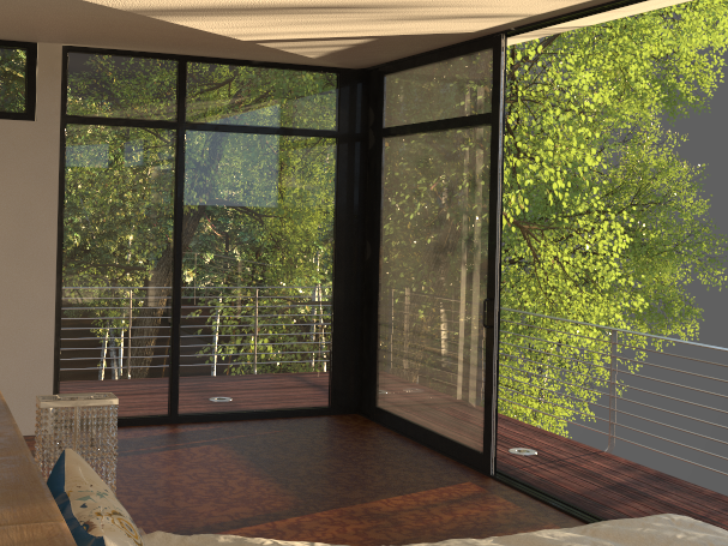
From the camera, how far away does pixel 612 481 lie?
596 cm

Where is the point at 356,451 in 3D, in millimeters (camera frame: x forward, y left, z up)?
(6544, 46, -1084)

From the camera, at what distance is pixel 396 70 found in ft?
23.4

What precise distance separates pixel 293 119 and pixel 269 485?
278 cm

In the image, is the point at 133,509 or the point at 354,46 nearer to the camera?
the point at 133,509

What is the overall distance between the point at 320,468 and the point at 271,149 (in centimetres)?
237

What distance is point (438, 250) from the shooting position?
6591mm

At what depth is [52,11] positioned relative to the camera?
3.70 meters

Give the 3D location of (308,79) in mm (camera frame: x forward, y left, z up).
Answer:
(7431, 390, 1368)

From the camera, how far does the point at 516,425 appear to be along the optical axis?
24.4 ft

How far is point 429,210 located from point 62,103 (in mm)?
2460

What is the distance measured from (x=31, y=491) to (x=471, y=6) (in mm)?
3206

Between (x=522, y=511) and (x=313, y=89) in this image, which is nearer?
(x=522, y=511)

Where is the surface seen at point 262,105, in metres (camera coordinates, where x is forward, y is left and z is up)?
(7.31, 0.71, 1.17)

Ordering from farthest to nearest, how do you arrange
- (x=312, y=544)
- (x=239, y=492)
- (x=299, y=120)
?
(x=299, y=120) → (x=239, y=492) → (x=312, y=544)

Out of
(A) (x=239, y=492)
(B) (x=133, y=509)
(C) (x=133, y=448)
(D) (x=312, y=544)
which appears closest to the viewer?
(D) (x=312, y=544)

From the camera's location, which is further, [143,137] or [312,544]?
[143,137]

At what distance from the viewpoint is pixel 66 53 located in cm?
675

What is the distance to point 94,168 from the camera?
6.88m

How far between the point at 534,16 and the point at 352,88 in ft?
8.26

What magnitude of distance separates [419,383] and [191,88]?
2486 mm

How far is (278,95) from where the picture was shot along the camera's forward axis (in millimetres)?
7349

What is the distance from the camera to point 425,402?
676 cm
